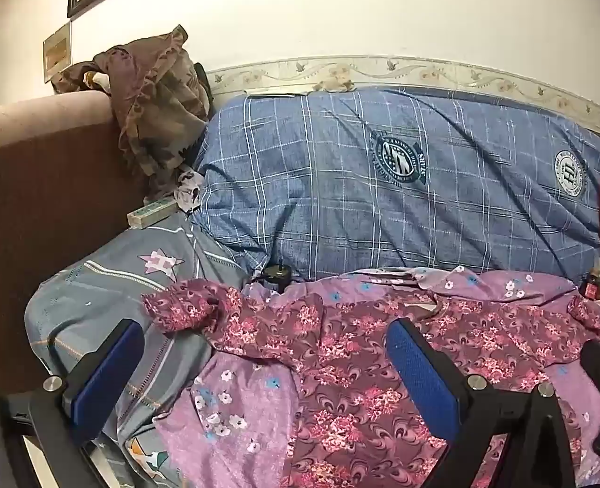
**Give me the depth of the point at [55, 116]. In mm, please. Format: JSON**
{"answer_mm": 384}

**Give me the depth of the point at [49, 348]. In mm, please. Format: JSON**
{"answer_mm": 296}

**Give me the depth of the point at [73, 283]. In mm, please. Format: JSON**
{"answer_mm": 399}

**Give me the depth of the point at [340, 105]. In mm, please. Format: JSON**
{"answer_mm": 649}

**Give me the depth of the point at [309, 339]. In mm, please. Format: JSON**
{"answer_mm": 458}

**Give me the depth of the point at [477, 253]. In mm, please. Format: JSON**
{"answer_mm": 591}

